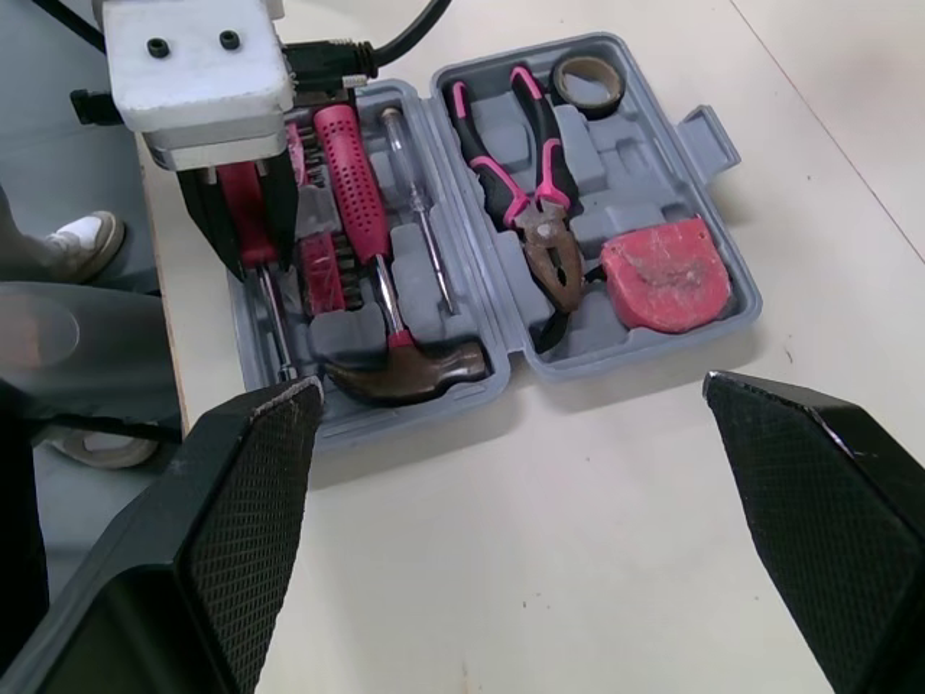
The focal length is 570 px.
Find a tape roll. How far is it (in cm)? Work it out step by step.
Pixel: (586, 83)
Endpoints: (554, 66), (619, 102)
Span in the image = sqrt((619 - 554)^2 + (102 - 66)^2) = 74 px
Real span ≈ 4.4 cm
Distance = focal length * real span / span in the image = 570 * 4.4 / 74 = 33.9 cm
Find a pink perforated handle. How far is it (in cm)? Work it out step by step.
Pixel: (357, 195)
Endpoints: (334, 189), (373, 178)
Span in the image = sqrt((373 - 334)^2 + (189 - 178)^2) = 41 px
Real span ≈ 2.2 cm
Distance = focal length * real span / span in the image = 570 * 2.2 / 41 = 30.6 cm
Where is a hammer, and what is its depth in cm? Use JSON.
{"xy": [415, 376], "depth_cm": 26.4}
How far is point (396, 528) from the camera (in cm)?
25.4
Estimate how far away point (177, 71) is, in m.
0.16
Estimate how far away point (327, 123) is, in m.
0.32
